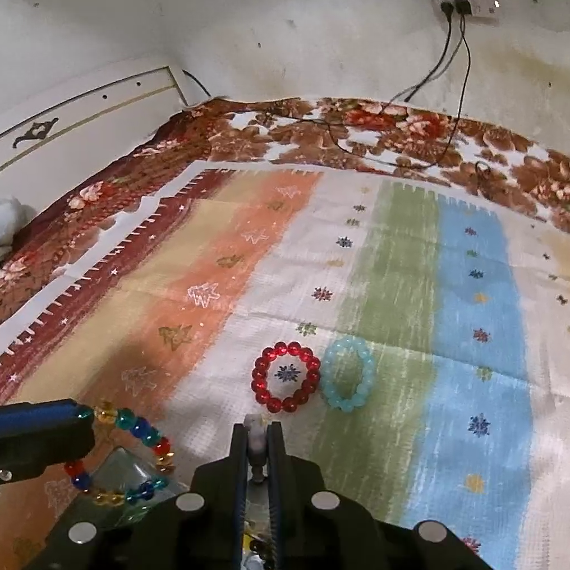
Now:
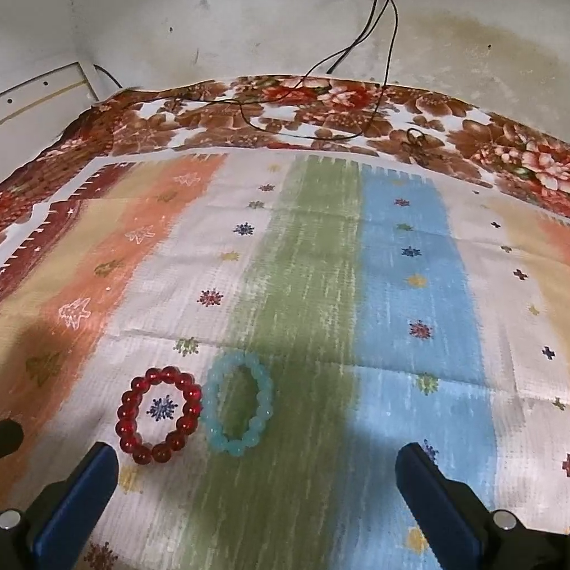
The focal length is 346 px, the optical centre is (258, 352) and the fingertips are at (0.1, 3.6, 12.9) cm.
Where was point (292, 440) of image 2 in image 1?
[387, 404]
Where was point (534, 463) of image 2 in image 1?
[560, 444]
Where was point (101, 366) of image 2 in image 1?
[232, 338]
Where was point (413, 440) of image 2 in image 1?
[472, 413]
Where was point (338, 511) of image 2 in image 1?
[419, 456]
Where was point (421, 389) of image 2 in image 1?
[480, 377]
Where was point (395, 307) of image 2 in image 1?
[463, 316]
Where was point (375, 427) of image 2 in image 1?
[446, 401]
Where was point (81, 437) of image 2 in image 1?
[217, 392]
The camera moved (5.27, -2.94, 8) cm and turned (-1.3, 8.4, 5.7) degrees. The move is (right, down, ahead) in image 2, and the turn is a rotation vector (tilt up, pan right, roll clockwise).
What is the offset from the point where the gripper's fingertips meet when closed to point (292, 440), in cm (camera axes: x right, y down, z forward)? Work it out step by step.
Same point in image 1: (387, 404)
Lens distortion: small
With the camera's turn undone = (387, 404) rotated by (1.3, -8.4, -5.7) degrees = (336, 384)
Disparity in y = 384 − 440 = -56 px
Pixels from centre = 384 − 352 = 32 px
Depth = (focal length × move down − pixels from centre × move ahead) ÷ disparity = (346 × (-2.94) − 32 × 8) ÷ (-56) = (-1017.24 − 256) ÷ (-56) = -1273.24 ÷ (-56) = 22.7 cm
Right of the camera ≈ 2.3 cm
Down from the camera ≈ 5.9 cm
Offset = (right, down, depth) − fingertips = (2.3, 5.9, 22.7) − (0.1, 3.6, 12.9) = (2.2, 2.3, 9.8) cm
Is that point where the fingertips would close? no
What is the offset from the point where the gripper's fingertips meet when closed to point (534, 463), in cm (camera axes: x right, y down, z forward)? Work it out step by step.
Same point in image 1: (560, 444)
Lens distortion: too large to triangulate
Estimated depth ≈ 19.0 cm
Right of the camera ≈ 21.0 cm
Down from the camera ≈ 8.5 cm
Offset = (right, down, depth) − fingertips = (21.0, 8.5, 19.0) − (0.1, 3.6, 12.9) = (20.9, 4.9, 6.1) cm
Is that point where the fingertips would close? no
